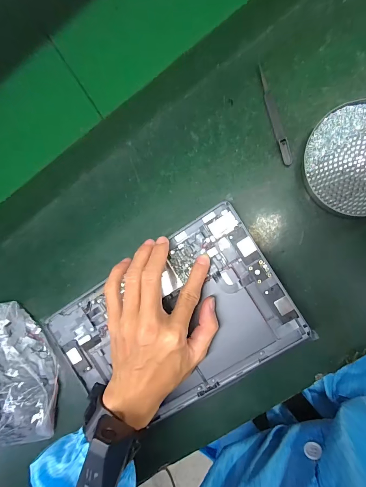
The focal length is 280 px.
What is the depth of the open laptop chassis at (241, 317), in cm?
31.3
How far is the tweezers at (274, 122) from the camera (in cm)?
30.7
